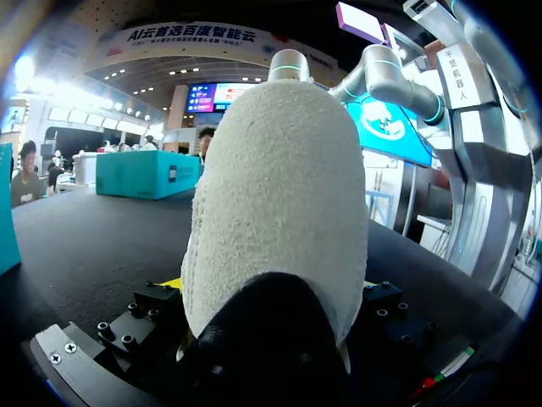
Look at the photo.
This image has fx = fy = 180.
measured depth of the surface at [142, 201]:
39 centimeters.
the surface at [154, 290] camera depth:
6 centimeters.
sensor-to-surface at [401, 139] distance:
130 centimeters.
